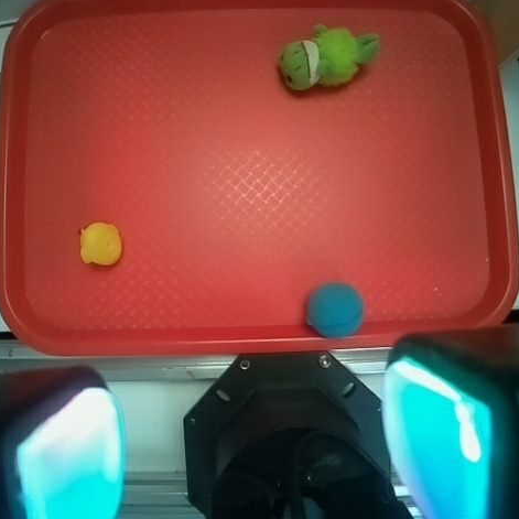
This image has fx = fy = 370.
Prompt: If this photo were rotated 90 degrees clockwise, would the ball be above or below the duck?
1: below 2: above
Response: 1

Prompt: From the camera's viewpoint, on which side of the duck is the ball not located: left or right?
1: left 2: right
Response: 1

